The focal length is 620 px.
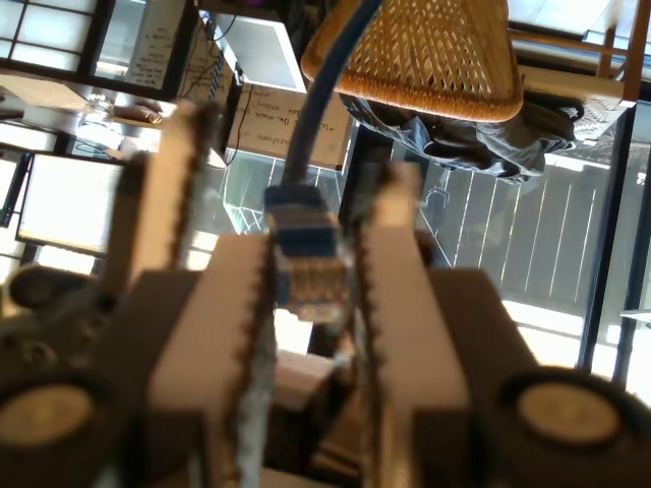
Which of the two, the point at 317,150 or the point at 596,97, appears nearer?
the point at 596,97

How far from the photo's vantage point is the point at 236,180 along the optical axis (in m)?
2.976

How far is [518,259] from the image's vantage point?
118.69 inches

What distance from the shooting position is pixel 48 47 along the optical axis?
2398 millimetres

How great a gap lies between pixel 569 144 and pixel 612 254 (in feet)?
2.332

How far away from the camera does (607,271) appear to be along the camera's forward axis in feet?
7.723

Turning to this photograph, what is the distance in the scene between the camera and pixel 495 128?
70.18 inches

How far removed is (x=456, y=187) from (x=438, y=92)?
1.820 meters

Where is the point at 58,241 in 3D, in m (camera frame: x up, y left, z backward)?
(0.023, 0.905, -2.135)

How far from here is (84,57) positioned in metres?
2.350

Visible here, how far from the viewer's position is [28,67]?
5.497 ft

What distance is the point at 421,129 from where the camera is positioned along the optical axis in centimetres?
189.2

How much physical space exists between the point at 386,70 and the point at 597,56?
1.245 m

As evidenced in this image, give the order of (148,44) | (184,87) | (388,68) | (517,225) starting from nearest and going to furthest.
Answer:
(388,68)
(184,87)
(148,44)
(517,225)

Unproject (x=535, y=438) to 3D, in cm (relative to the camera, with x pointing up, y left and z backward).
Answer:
(-1.9, -2.1, -6.2)

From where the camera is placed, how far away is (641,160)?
2.444 meters

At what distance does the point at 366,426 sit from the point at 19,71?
1.856m

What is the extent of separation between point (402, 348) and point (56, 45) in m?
2.651

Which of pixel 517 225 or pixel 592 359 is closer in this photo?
pixel 592 359

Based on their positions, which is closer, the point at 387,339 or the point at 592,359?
the point at 387,339

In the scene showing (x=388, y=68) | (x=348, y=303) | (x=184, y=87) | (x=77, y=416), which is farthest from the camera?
(x=184, y=87)

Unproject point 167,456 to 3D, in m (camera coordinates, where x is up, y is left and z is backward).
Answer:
(-0.022, 0.017, -0.067)

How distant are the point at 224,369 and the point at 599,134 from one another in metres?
2.196
